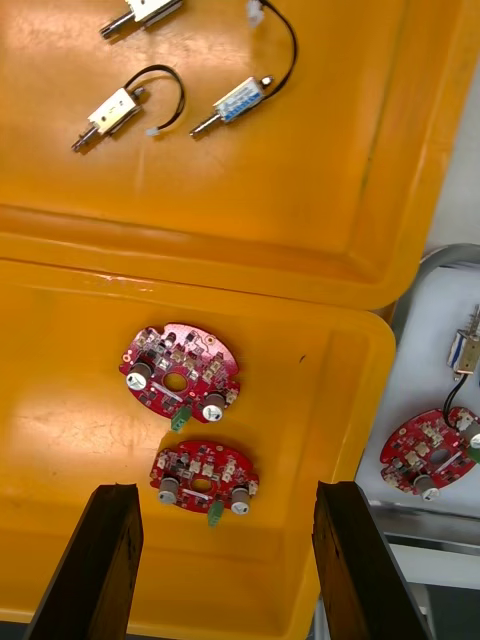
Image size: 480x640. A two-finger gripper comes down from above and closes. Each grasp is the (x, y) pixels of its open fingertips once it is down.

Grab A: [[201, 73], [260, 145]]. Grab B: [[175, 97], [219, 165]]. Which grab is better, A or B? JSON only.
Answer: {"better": "A", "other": "blocked"}

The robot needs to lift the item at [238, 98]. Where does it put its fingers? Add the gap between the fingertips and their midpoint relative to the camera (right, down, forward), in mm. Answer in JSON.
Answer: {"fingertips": [[209, 86], [239, 139]], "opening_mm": 37, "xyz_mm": [-4, -127, 251]}

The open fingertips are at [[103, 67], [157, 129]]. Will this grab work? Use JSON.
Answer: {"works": false, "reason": "blocked"}

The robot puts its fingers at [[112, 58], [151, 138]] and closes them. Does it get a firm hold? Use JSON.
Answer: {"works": false, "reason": "blocked"}

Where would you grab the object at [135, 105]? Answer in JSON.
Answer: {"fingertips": [[88, 98], [132, 143]]}

